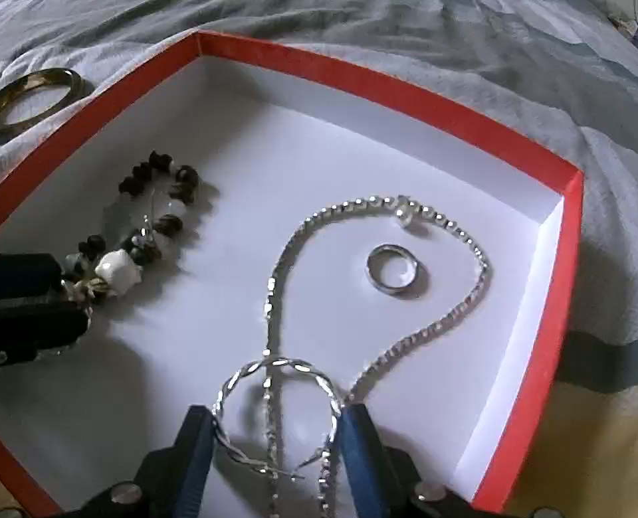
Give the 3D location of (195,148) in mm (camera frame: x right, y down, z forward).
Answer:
(-59, -55, 187)

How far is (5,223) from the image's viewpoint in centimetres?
13.7

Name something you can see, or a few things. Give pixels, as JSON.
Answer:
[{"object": "twisted silver bangle", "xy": [230, 386]}, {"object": "necklace", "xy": [405, 211]}]

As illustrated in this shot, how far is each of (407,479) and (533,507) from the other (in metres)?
0.068

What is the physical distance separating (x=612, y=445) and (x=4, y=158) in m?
0.311

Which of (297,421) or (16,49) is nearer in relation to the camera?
(297,421)

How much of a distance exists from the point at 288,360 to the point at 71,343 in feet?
0.259

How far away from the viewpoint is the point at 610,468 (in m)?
0.110

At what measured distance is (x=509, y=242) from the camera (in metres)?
0.170

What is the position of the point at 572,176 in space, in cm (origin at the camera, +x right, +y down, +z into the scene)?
(10.9, -3.8, 14.9)

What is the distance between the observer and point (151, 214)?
0.534ft

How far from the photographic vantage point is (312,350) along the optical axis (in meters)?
0.136

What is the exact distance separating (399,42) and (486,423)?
26.1 cm

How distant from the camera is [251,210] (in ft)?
0.550

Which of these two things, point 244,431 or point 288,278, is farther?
point 288,278

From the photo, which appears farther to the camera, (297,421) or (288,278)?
(288,278)

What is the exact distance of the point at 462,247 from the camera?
6.53 inches

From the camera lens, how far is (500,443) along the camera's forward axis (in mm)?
101
